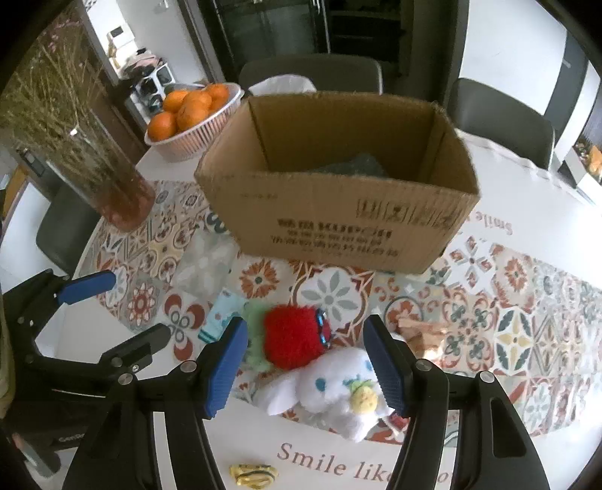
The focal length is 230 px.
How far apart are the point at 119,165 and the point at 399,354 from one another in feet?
1.534

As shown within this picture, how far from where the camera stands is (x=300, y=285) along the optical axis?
0.924 ft

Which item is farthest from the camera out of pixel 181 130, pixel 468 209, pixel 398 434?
pixel 181 130

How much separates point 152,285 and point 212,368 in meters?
0.316

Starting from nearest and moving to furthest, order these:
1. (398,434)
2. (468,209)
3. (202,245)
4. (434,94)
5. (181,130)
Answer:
(468,209)
(398,434)
(202,245)
(181,130)
(434,94)

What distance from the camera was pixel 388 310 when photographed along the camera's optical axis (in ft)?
0.837

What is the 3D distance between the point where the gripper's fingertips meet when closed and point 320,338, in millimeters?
93

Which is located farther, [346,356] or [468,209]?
[346,356]

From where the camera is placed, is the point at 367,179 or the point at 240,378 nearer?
the point at 367,179

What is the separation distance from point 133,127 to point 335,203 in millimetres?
2087

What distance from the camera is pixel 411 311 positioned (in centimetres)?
25.0

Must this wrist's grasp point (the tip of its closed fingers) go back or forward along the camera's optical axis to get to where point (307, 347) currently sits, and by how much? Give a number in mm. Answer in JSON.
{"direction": "forward", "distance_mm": 73}

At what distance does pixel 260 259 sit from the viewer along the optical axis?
0.305m

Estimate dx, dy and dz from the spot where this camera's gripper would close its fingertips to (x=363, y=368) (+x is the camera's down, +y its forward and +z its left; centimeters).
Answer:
(6.2, 6.1, -5.3)

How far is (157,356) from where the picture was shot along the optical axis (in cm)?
26.4

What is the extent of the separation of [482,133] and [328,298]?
21.84 inches

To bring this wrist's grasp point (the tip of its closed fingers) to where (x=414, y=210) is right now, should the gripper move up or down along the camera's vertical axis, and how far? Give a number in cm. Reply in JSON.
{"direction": "up", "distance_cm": 7.2}

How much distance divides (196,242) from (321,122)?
250 millimetres

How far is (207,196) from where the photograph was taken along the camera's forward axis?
7.56 inches

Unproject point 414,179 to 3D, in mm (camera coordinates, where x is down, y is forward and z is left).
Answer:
(-116, 295, -159)

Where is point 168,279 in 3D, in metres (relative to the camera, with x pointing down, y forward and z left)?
(0.031, 0.313, 0.209)

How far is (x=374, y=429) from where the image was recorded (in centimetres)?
19.9

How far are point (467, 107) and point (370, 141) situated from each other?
386mm

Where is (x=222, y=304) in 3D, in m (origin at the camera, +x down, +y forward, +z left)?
(0.052, 0.254, 0.096)

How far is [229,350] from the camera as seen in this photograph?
91 millimetres

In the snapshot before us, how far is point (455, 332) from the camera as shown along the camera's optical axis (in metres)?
0.230

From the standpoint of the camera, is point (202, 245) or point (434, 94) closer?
point (202, 245)
